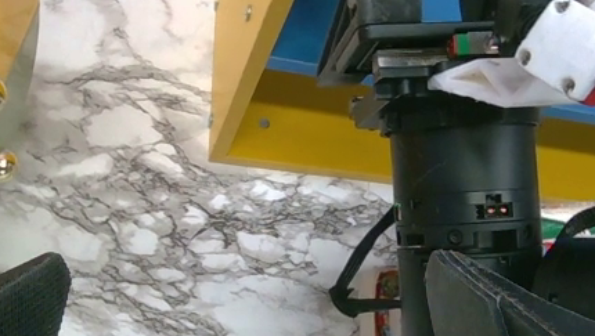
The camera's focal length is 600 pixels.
Give the depth of the surface at (79, 132) relative to the camera. 46.5 cm
Can you tell me whether the surface at (40, 232) or the surface at (526, 307) is closer to the camera? The surface at (526, 307)
What's the length of the vector from the surface at (134, 289) to the surface at (526, 307)? 36.1 cm
the depth at the surface at (285, 264)? 46.7 cm
How far from the camera would you say the surface at (134, 289) is? 42.3 cm
ok so the surface at (51, 282) and the surface at (194, 300), which one is further away from the camera in this shot The surface at (194, 300)
